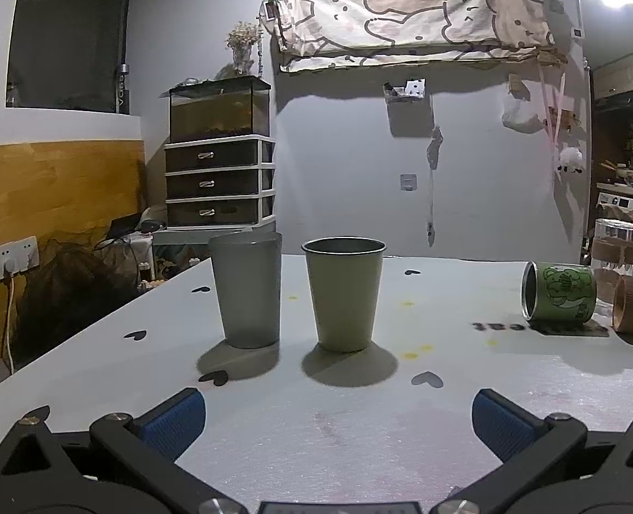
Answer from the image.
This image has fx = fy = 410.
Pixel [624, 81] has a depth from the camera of 224.2 cm.
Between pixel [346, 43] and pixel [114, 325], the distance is 115.8 cm.
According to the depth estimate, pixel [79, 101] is 119.9 cm from the camera.
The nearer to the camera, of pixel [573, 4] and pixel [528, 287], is pixel [528, 287].
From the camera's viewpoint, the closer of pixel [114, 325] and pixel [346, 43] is pixel [114, 325].
